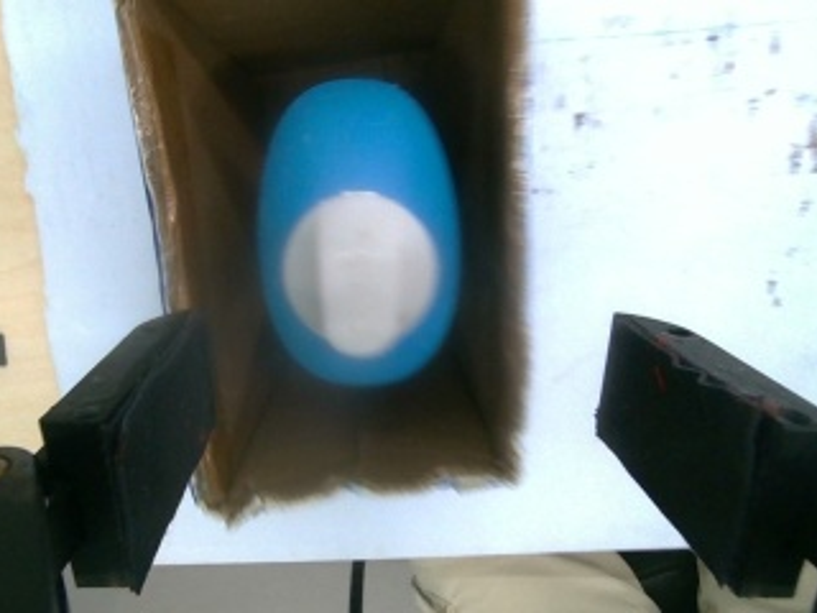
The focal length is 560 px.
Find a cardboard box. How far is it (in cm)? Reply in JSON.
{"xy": [223, 57], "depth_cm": 22.2}
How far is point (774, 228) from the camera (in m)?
0.29
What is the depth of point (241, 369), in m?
0.20
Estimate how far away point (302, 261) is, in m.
0.13
